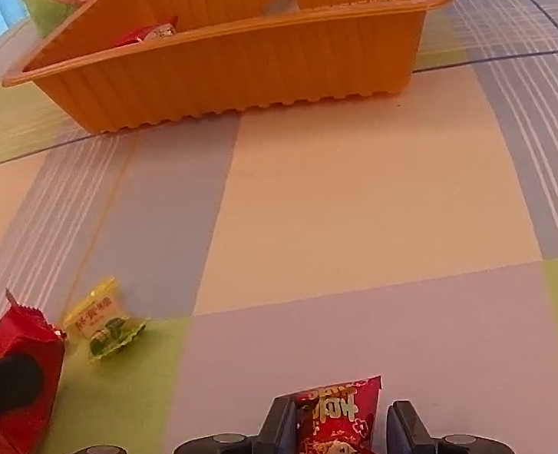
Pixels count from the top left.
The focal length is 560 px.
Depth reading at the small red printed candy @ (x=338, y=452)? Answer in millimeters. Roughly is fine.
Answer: Roughly 130 millimetres from the viewpoint.
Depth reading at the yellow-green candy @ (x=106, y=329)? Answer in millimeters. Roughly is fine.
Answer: Roughly 228 millimetres from the viewpoint.
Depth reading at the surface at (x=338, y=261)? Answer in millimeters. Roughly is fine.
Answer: Roughly 239 millimetres from the viewpoint.
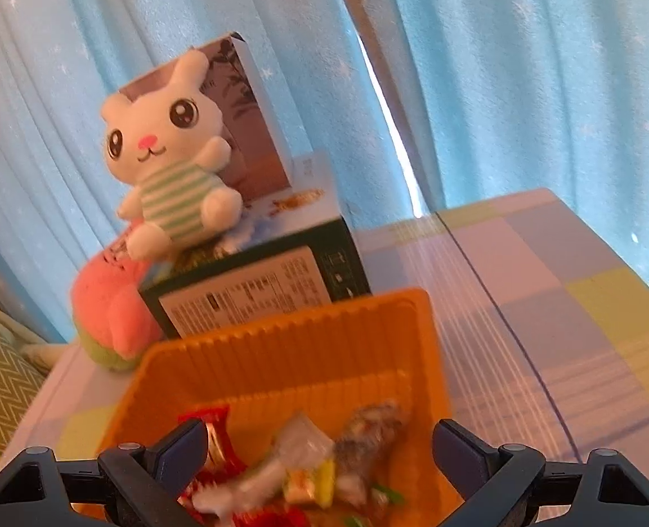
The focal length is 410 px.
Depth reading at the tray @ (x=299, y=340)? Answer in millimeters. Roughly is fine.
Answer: Roughly 349 millimetres from the viewpoint.
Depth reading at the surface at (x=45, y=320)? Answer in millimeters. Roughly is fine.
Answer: Roughly 1169 millimetres from the viewpoint.
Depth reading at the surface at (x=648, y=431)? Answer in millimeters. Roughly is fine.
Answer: Roughly 211 millimetres from the viewpoint.
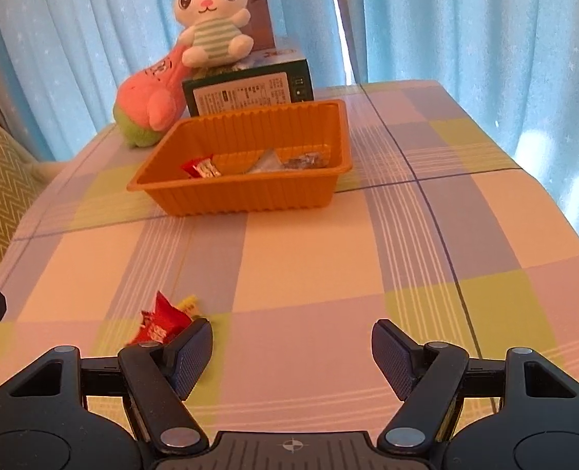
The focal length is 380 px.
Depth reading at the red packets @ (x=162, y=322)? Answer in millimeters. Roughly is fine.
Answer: Roughly 317 millimetres from the viewpoint.
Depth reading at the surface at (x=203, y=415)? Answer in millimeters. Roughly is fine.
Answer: Roughly 280 millimetres from the viewpoint.
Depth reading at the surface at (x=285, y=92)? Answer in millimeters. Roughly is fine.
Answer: Roughly 573 millimetres from the viewpoint.
